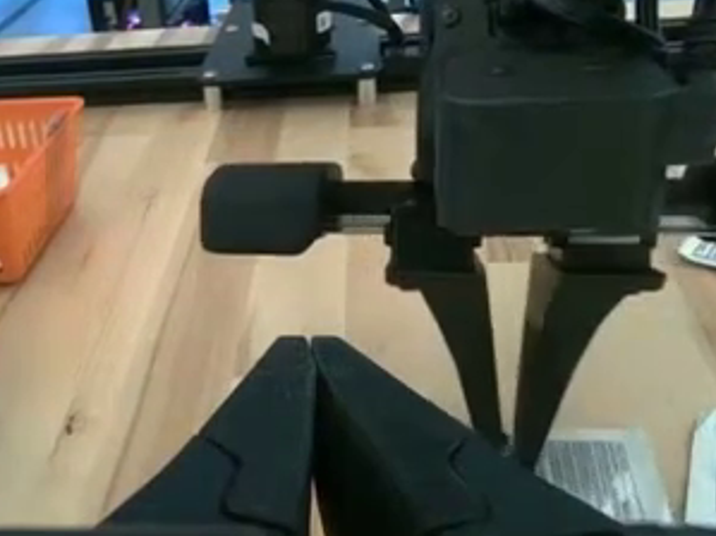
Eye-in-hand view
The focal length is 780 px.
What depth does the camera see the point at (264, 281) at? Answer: 36.7 centimeters
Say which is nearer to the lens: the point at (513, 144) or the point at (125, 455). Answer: the point at (513, 144)
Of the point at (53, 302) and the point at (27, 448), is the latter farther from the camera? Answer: nope
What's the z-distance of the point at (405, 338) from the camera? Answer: 33.1 centimeters
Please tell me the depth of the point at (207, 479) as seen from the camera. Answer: 6.5 centimeters
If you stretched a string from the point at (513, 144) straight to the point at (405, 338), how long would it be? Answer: 16.5 centimeters
